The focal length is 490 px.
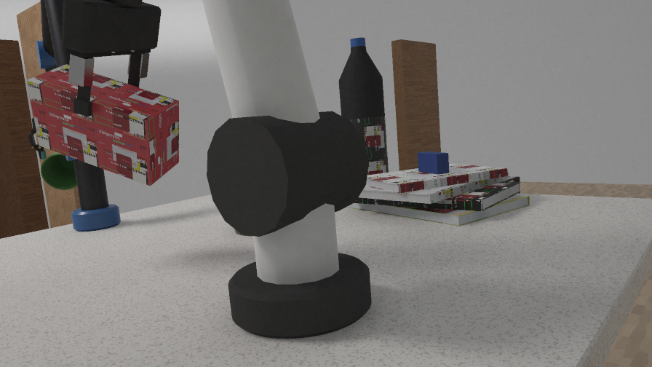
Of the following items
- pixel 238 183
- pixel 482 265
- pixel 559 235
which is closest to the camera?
pixel 238 183

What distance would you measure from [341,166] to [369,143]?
573mm

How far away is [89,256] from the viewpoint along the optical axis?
667 millimetres

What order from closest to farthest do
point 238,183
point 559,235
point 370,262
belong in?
point 238,183 < point 370,262 < point 559,235

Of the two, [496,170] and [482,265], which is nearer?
[482,265]

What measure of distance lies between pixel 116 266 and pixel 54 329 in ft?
0.622

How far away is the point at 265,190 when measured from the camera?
35.5 cm

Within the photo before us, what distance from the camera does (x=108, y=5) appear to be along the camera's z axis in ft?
1.655

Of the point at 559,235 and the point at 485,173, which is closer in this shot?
the point at 559,235

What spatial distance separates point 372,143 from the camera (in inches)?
37.40

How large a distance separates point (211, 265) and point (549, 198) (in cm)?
55.9

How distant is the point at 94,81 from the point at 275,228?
0.356m

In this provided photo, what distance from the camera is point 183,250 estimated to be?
2.168ft

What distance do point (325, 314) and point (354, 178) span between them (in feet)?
0.365

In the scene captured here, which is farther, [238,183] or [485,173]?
[485,173]

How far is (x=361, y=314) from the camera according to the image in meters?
0.386

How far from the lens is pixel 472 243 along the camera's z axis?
578mm

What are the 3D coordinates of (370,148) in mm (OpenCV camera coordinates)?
(86, -69, 950)

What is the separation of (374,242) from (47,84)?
1.399ft

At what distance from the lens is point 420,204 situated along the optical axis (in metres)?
0.740

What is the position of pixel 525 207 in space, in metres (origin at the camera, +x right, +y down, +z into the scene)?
(0.310, 0.037, 0.752)

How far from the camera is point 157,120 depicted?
1.777 feet

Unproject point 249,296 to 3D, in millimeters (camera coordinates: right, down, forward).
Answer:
(-58, 86, 371)
